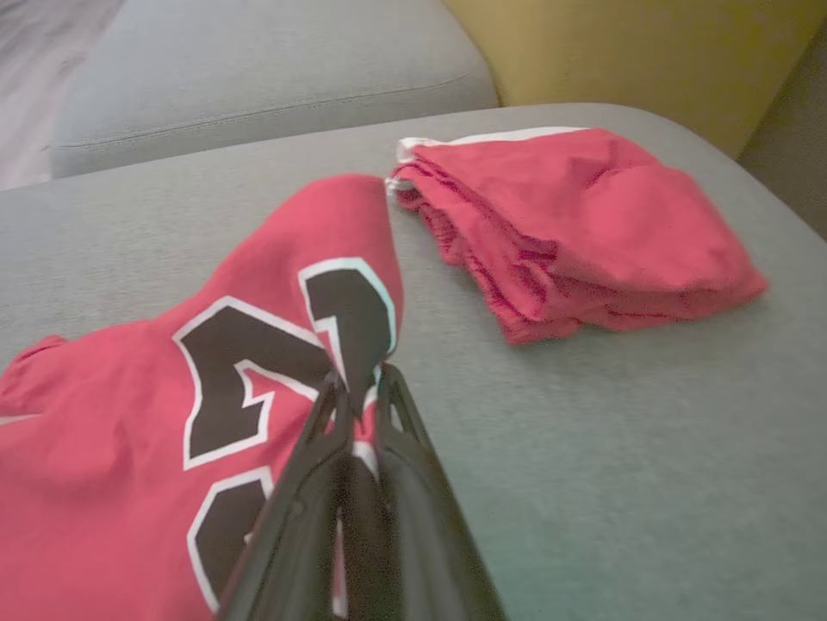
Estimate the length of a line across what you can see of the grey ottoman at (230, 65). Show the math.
Physical span: about 49.1 cm
Opposite edges: (68, 92), (460, 29)
Apparent span = sqrt((460 - 68)^2 + (92 - 29)^2) = 397 px
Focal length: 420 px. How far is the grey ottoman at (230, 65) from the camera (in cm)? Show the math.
Depth = focal length * physical span / apparent span = 420 * 49.1 / 397 = 51.9 cm
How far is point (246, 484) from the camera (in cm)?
11.0
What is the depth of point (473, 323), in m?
0.211
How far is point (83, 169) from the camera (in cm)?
47.2
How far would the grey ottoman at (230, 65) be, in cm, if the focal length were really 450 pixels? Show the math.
Depth = focal length * physical span / apparent span = 450 * 49.1 / 397 = 55.7 cm
